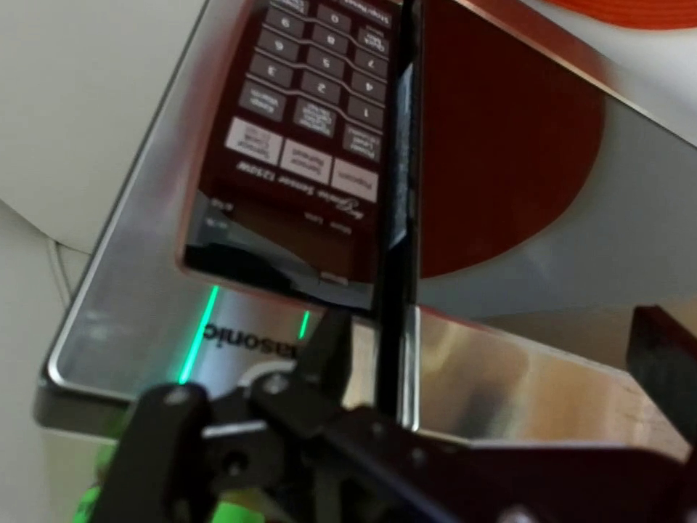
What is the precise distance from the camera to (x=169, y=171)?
0.178 meters

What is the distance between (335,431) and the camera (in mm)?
92

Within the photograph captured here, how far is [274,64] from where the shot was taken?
0.219 meters

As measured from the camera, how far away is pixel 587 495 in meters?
0.082

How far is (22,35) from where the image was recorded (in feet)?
1.355

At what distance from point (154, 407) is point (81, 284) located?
61mm

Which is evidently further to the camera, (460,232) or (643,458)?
(460,232)

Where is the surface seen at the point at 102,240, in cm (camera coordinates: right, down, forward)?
(-7.1, -0.6, 16.0)

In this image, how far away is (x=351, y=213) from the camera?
0.653 ft

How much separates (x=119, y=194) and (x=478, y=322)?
12.5 centimetres

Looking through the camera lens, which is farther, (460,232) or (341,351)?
(460,232)

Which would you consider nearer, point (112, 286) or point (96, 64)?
point (112, 286)

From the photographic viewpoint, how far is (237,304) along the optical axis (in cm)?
16.6

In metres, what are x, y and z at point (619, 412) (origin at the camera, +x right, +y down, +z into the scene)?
(0.100, 0.056, 0.190)

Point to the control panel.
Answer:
(301, 123)

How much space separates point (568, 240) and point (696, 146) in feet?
0.567

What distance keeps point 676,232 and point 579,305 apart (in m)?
0.103

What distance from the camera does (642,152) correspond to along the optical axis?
29.2 centimetres
